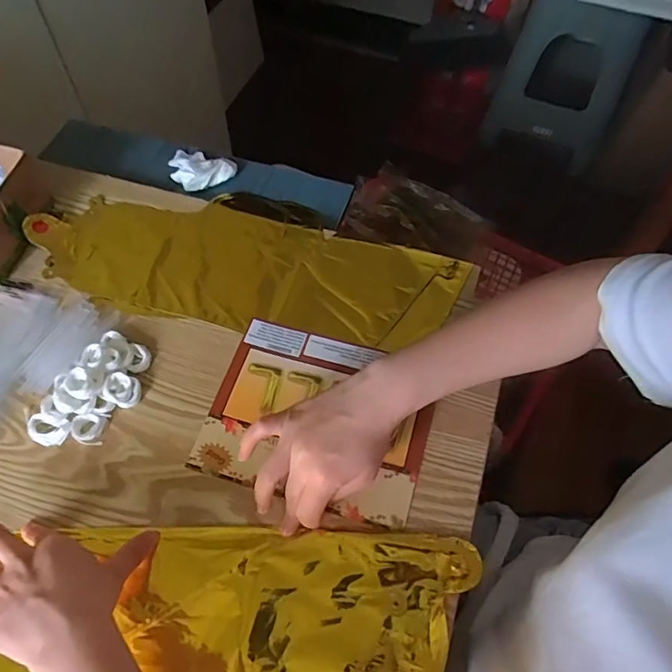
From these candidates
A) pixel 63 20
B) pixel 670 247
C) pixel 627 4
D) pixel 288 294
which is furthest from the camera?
pixel 627 4

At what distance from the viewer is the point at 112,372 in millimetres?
472

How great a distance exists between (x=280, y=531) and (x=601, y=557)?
0.238 metres

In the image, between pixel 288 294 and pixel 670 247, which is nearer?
pixel 288 294

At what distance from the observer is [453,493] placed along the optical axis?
43.6cm

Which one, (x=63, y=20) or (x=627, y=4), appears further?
(x=627, y=4)

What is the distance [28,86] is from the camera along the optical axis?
2.935ft

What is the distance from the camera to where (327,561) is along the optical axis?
0.401 metres

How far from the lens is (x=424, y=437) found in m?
0.454

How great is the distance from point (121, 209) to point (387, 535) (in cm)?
46.2

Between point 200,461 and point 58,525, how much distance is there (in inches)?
4.92

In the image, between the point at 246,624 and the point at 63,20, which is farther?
the point at 63,20

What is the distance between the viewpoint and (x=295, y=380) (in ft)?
1.601

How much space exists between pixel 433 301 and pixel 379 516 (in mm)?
233

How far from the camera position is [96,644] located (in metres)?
0.284

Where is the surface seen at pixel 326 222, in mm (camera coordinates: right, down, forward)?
(-13, -133, 625)

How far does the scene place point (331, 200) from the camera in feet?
2.147

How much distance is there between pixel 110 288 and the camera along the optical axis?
54.4 cm

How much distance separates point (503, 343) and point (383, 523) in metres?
0.174

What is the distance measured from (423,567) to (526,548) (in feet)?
0.577

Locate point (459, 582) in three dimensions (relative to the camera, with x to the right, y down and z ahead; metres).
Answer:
(0.096, 0.192, 0.393)

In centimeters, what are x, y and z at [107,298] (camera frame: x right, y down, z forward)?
(-23.9, -3.8, 53.5)

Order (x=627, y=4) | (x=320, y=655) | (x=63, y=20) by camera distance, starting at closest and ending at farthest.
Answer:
(x=320, y=655)
(x=63, y=20)
(x=627, y=4)
